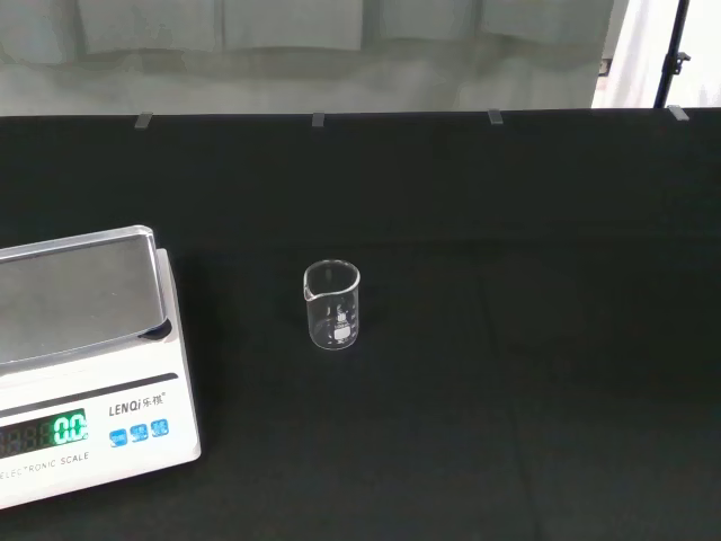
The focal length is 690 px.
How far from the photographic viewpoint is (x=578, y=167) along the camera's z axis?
93.7 centimetres

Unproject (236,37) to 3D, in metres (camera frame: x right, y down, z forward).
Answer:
(-0.220, -0.405, 1.197)

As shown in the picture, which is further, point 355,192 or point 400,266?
point 355,192

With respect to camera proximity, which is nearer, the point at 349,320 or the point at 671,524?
the point at 671,524

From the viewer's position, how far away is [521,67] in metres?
1.289

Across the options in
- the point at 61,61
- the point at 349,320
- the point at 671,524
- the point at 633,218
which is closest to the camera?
the point at 671,524

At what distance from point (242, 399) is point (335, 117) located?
0.550 metres

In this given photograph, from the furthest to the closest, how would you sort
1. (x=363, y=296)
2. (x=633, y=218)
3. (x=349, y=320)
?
(x=633, y=218)
(x=363, y=296)
(x=349, y=320)

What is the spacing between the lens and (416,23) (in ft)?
3.979

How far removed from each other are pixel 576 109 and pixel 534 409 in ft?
1.982

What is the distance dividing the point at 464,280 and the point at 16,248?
0.458 m

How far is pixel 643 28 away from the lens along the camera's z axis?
1.446 m

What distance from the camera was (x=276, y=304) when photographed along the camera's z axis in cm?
72.8

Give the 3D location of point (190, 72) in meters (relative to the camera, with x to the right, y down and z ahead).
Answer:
(-0.308, -0.356, 1.237)

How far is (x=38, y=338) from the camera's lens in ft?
1.948

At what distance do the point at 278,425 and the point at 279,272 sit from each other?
0.210 meters

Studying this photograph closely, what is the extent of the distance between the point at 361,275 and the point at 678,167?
48.2 centimetres

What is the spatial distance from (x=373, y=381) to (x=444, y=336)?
93 mm

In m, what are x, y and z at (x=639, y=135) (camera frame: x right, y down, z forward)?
(0.398, -0.197, 1.002)

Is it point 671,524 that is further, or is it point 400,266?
point 400,266

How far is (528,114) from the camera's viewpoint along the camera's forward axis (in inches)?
41.45

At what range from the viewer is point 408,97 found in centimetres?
130.5

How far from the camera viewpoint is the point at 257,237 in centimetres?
81.7
